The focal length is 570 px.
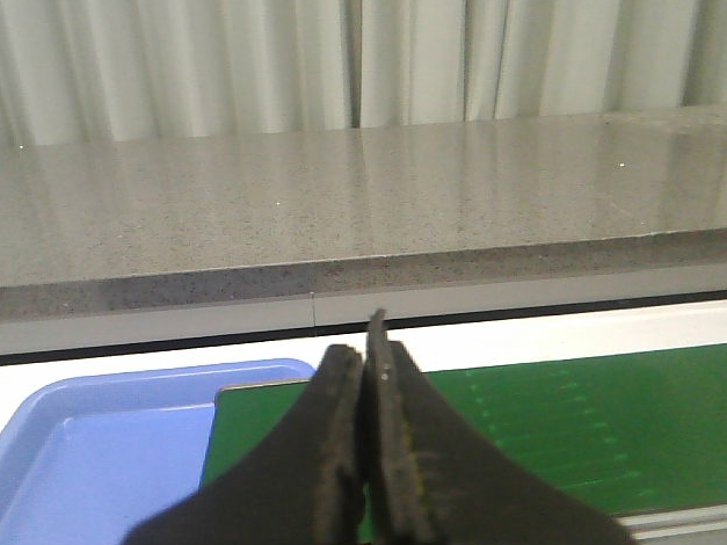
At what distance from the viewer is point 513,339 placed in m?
0.613

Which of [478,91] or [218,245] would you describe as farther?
[478,91]

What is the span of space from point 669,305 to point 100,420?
608 millimetres

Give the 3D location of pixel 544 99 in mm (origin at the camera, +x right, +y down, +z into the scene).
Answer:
(340, -326, 1069)

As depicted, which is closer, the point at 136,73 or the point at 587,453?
the point at 587,453

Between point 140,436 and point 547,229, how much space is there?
1.504ft

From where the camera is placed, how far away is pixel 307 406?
0.086 m

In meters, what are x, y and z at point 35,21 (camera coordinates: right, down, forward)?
(-0.546, -0.418, 0.944)

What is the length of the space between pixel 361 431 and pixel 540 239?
0.551 m

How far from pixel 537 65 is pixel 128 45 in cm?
72.2

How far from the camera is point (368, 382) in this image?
100mm

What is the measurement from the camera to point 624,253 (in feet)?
2.014

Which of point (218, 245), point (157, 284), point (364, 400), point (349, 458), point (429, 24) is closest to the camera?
point (349, 458)

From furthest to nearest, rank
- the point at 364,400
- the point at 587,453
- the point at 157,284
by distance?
1. the point at 157,284
2. the point at 587,453
3. the point at 364,400

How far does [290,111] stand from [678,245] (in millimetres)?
690

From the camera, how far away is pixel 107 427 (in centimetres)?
51.1

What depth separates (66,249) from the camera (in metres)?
0.632

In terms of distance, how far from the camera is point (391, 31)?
0.993 metres

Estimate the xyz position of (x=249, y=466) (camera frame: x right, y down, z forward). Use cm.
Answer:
(-1.3, 2.3, 6.9)

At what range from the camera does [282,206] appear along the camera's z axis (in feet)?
2.411

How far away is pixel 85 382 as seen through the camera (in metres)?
0.518

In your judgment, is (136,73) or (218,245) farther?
(136,73)

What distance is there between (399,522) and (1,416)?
577 millimetres
